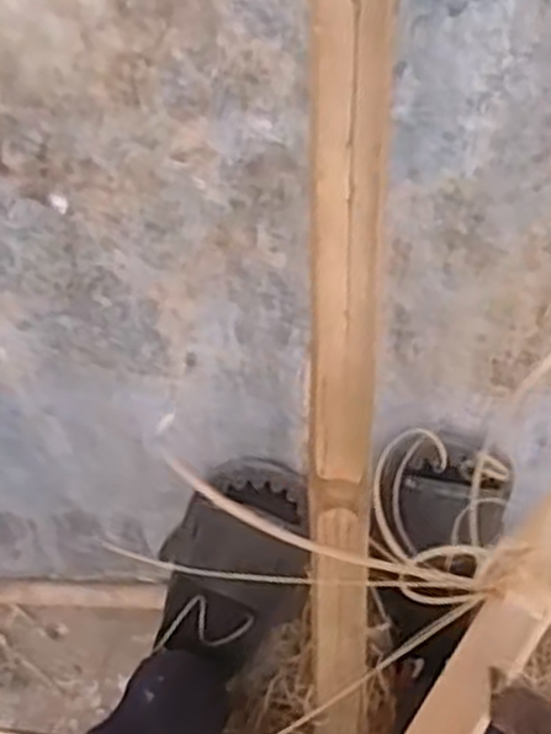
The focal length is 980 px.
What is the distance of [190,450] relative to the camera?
3.124 feet

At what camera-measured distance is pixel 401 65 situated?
676mm

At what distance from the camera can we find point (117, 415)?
3.067 feet

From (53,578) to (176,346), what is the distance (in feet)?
1.304

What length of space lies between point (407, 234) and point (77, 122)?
0.241 m

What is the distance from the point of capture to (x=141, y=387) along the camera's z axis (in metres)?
0.905

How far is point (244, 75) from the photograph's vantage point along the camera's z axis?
0.689 meters

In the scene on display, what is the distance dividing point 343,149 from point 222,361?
1.479 feet

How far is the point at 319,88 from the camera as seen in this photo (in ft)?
1.442

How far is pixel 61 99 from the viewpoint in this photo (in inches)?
27.98

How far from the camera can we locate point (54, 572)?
112.4cm

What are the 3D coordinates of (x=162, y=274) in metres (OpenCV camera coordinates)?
(-0.086, -0.068, 0.812)

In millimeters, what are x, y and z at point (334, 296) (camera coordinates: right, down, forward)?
(29, -32, 480)

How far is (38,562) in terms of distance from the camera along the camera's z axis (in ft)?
3.673

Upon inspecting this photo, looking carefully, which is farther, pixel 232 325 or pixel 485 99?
pixel 232 325

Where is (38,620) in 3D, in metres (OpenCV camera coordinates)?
(-0.263, 0.286, 1.106)

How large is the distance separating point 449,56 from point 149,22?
0.615ft

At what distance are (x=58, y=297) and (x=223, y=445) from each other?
0.210 metres

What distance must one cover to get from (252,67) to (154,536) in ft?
1.780
